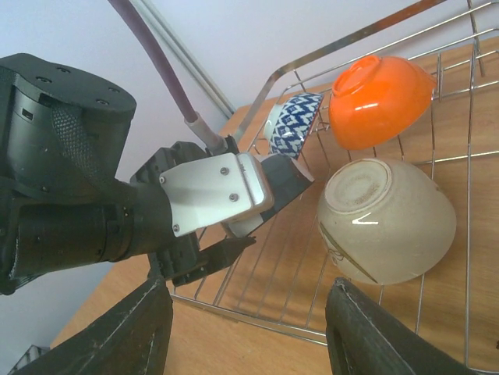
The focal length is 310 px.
What width must the gripper clear to close on the beige bowl at 387,220? I need it in inches. Answer: approximately 4.0 inches
Along the viewing direction, how far away is the blue-patterned bowl at 290,120? I need it in inches. Answer: approximately 14.4 inches
The orange bowl at 382,94 to the beige bowl at 387,220, how far? I need it in inches. Answer: approximately 5.0 inches
